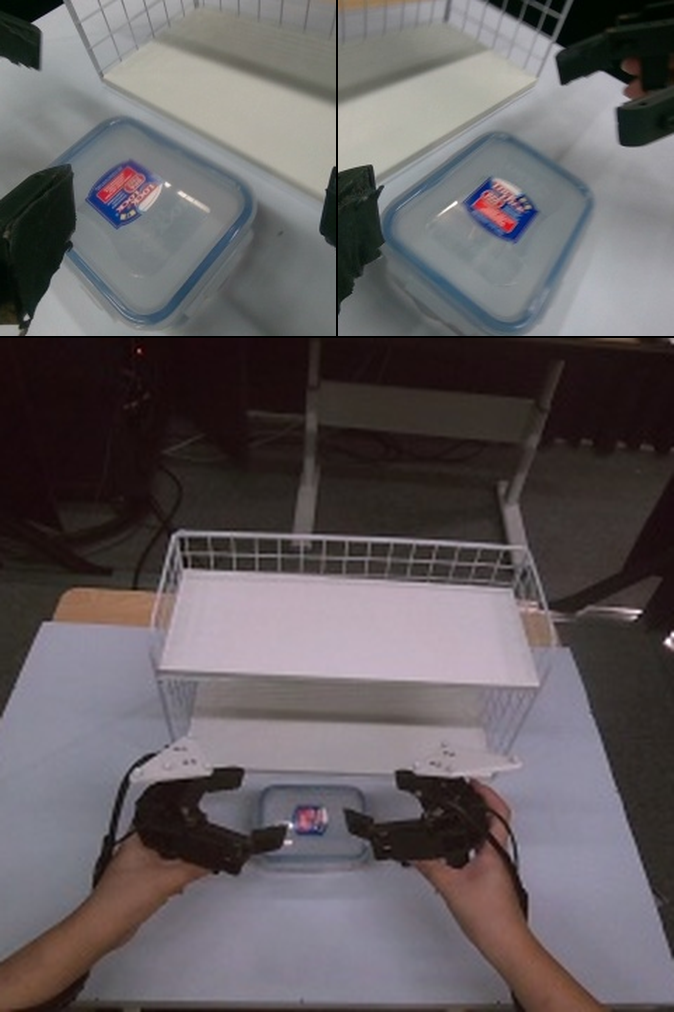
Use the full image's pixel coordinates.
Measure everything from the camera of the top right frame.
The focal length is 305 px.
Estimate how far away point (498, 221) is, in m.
0.17
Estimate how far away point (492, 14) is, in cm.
50.2
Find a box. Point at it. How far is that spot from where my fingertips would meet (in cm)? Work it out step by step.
Where the fingertips would meet: at (527, 185), depth ≈ 11.2 cm
Box: at (487, 224), depth ≈ 16.2 cm
Forward = object depth − fingertip depth = 16.2 − 11.2 = 5.0 cm
Right of the fingertips ≈ -1.6 cm
Down from the fingertips ≈ 2.4 cm
Straight-line distance = √(forward² + right² + down²) = √(5.0² + (-1.6)² + 2.4²) = 5.8 cm
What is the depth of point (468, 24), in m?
0.44
